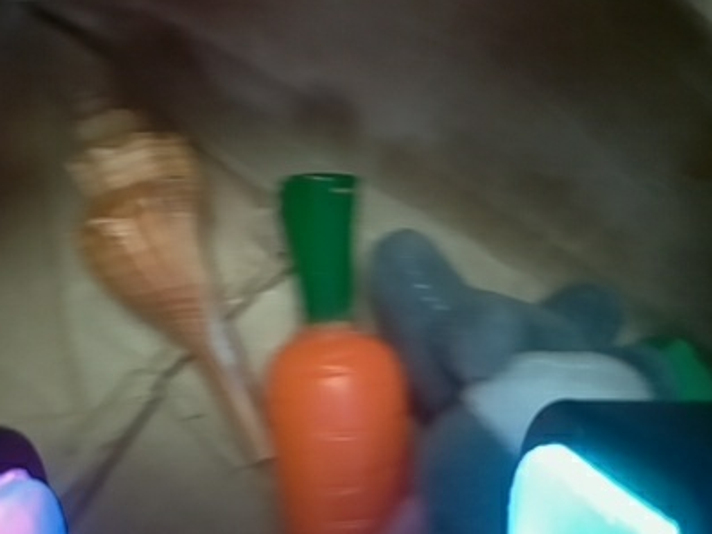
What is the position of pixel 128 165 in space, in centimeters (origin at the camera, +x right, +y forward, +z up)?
(-4.5, 11.3, 2.0)

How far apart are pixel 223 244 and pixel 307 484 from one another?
0.188ft

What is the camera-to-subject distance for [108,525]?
0.129 meters

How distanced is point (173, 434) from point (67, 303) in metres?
0.040

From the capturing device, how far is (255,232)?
14.0 cm

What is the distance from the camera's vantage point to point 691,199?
12.5cm

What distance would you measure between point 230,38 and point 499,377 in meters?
0.097

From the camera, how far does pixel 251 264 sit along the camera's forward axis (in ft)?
0.455

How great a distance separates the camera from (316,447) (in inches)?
4.60

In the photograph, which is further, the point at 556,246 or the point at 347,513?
the point at 556,246

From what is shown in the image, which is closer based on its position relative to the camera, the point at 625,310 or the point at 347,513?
the point at 347,513

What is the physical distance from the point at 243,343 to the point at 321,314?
0.022m

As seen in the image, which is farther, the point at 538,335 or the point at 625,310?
the point at 625,310

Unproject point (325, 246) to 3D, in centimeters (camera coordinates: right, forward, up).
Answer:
(-0.6, 12.5, 0.4)

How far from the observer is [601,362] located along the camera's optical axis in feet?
0.347

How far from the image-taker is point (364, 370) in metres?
0.118

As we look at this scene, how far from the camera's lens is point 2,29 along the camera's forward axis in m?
0.136

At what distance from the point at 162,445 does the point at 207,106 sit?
8.2cm

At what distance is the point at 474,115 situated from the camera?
0.440 ft

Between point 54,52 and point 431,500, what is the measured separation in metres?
0.134

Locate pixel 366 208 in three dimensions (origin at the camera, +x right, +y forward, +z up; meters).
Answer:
(0.003, 0.143, 0.014)
